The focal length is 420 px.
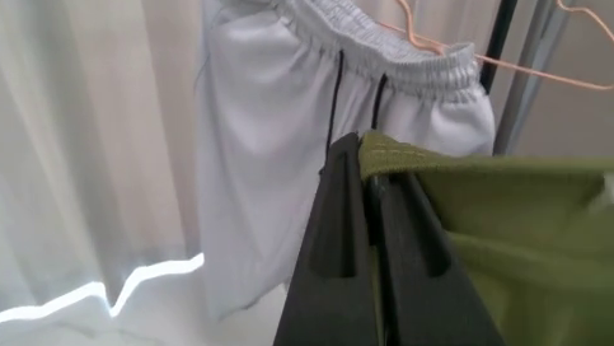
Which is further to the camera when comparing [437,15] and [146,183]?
[437,15]

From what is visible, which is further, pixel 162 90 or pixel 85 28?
pixel 162 90

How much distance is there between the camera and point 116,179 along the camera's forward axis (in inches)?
45.76

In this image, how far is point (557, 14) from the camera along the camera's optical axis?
4.450 ft

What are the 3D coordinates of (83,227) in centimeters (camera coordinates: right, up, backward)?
(-62.5, -15.1, -118.2)

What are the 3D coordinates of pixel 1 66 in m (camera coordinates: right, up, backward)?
(-0.649, 0.227, -0.891)

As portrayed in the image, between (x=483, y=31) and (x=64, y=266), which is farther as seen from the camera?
(x=483, y=31)

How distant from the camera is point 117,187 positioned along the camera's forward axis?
117.5cm

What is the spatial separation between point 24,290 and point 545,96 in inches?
71.63

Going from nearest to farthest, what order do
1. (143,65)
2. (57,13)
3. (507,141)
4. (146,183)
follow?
1. (57,13)
2. (143,65)
3. (146,183)
4. (507,141)

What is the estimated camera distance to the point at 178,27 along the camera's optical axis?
3.357ft

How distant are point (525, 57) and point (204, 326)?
1.50 metres

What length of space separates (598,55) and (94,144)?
1.56 m

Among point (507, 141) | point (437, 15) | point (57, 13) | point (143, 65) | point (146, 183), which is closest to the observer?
point (57, 13)

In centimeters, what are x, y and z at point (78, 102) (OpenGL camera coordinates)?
(-54.7, 16.9, -100.1)

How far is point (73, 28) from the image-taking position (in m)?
0.92

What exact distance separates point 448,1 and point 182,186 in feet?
3.63

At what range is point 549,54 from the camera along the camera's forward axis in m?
1.44

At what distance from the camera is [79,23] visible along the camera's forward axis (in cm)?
91.8

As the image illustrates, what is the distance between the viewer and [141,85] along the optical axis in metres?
1.05

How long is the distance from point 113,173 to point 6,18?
0.45m

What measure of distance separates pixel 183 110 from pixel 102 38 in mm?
271

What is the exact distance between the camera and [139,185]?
47.70 inches
